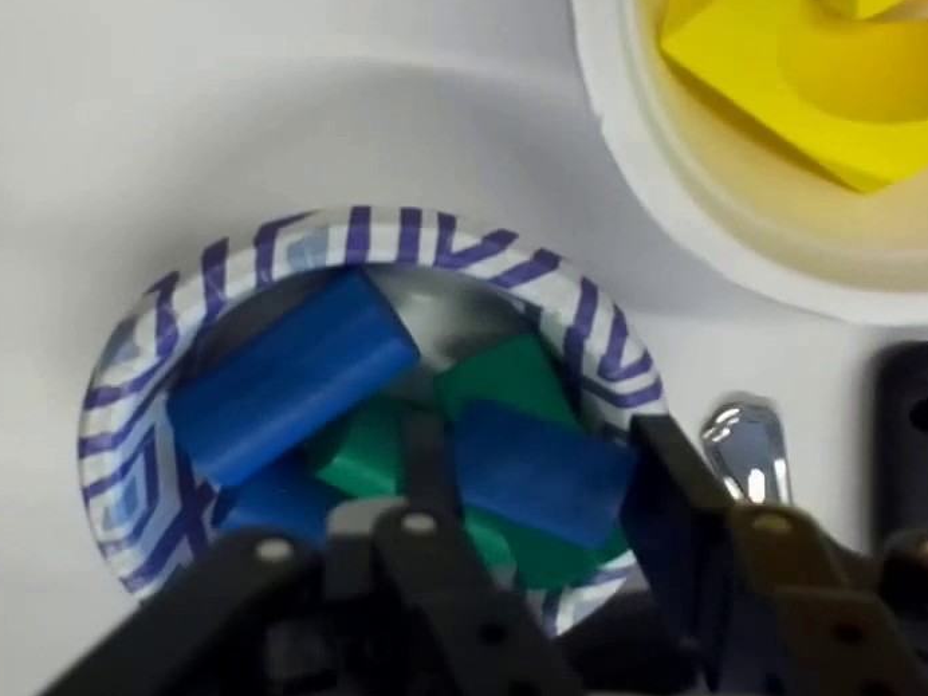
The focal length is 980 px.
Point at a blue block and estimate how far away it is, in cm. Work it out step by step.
Position in the image: (542, 476)
Edge pixels: (518, 524), (552, 422)
Span in pixels = √((552 - 518)² + (524 - 422)²) = 108 px
Real span ≈ 1.9 cm
Distance = focal length · real span / span in pixels = 980 · 1.9 / 108 = 17.2 cm
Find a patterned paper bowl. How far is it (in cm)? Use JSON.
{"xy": [113, 476], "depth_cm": 21.1}
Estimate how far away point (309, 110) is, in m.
0.235
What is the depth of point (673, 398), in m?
0.277
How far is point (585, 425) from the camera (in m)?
0.226
